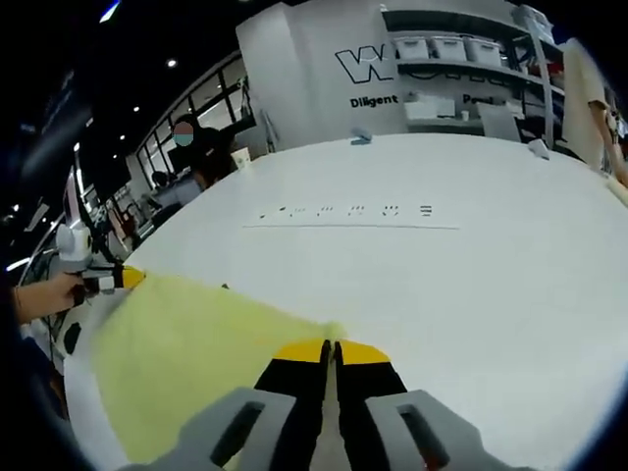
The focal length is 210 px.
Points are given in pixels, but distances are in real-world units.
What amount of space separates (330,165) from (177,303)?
411 mm

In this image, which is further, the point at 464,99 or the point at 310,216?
the point at 464,99

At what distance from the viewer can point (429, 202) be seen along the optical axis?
0.235m

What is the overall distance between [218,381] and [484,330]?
182 millimetres

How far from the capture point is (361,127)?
209.3 centimetres

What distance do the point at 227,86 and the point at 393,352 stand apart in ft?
13.182

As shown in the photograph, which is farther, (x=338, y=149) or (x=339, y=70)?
(x=339, y=70)

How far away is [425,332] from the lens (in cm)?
11.6

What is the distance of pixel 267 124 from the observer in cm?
203.0

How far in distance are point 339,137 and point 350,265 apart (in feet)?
8.013

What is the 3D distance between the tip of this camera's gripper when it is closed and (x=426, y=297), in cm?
6.5

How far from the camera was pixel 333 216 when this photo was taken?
0.260 m

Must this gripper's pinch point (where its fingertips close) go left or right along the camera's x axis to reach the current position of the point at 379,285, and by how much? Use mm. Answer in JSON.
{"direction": "right", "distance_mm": 31}

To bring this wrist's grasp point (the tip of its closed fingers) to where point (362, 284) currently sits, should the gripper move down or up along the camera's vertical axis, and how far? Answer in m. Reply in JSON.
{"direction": "up", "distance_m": 0.025}

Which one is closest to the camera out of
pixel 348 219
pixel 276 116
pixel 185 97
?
pixel 348 219

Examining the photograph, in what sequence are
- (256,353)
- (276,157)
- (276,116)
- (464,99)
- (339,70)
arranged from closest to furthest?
(256,353), (276,157), (464,99), (339,70), (276,116)

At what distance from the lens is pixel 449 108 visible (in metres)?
1.376

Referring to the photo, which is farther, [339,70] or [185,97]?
[185,97]

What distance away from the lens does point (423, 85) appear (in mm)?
1516

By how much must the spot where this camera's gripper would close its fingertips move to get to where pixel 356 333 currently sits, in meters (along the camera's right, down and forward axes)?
(0.010, 0.003, 0.002)

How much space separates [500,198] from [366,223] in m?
0.200

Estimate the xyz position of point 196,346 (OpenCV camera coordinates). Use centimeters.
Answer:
(-10.6, 8.3, 13.3)

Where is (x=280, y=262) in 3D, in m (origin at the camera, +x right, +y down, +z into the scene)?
(-0.047, 0.017, 0.211)

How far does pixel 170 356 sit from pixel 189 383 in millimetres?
43

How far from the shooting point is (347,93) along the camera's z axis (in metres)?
1.877

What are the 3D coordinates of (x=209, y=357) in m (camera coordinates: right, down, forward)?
(-0.088, 0.085, 0.123)

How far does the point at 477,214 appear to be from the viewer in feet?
0.633
